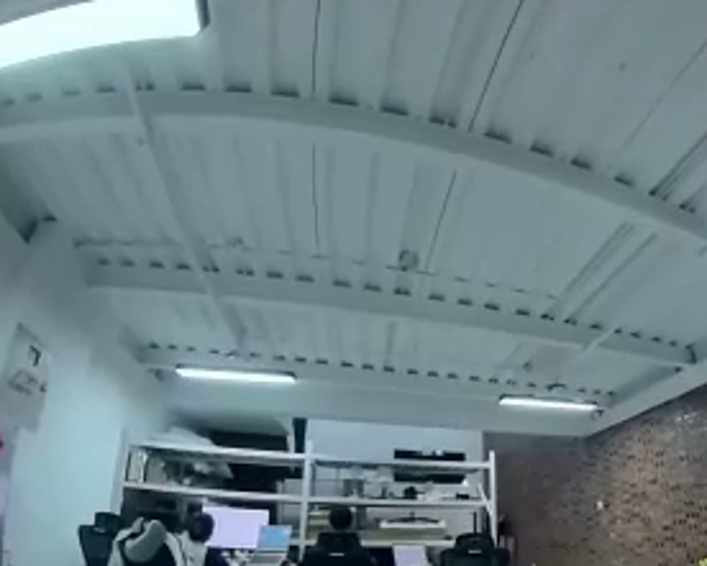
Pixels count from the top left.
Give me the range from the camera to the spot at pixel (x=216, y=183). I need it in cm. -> 249.5cm
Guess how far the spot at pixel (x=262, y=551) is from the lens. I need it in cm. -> 288.5cm
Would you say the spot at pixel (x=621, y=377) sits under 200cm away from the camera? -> no
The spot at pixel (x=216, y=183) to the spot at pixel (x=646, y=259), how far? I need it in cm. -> 275.6cm
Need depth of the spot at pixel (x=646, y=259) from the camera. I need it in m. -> 2.201m
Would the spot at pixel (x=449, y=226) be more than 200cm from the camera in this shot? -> yes
